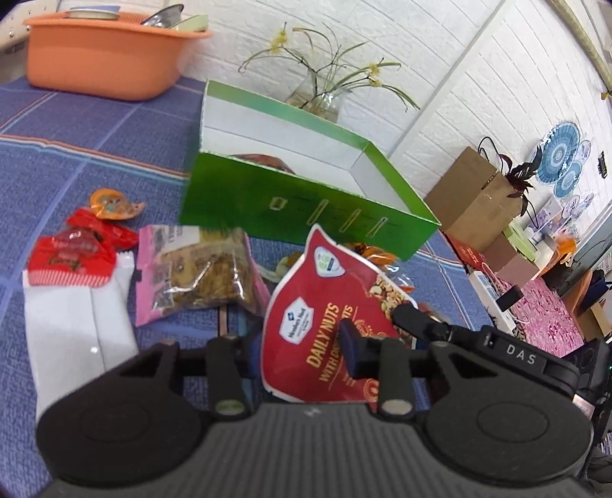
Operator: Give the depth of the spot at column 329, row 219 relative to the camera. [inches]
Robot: 10.1
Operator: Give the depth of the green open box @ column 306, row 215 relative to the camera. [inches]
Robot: 9.6
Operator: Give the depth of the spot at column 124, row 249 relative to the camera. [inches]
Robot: 6.3
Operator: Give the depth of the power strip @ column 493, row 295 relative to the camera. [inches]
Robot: 24.6
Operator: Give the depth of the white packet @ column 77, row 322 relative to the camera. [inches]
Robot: 3.9
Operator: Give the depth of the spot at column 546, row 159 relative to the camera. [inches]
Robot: 31.8
